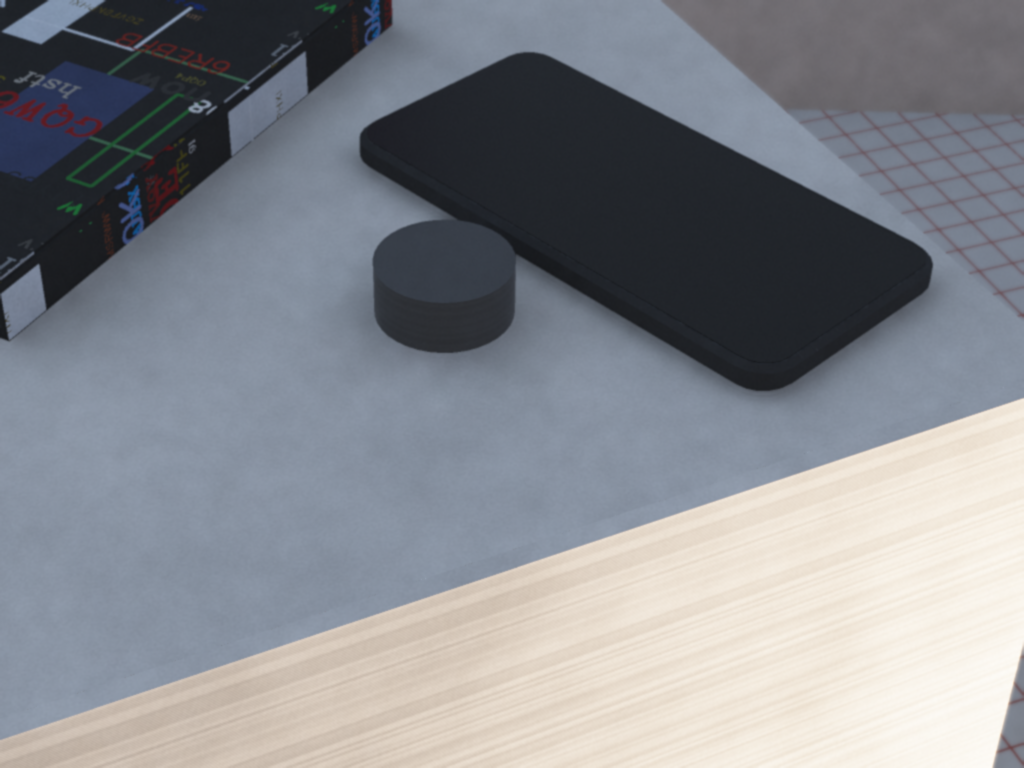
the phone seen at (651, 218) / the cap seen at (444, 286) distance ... 6.6 centimeters.
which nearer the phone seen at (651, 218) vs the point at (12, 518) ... The point at (12, 518).
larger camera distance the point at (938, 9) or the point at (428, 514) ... The point at (938, 9).
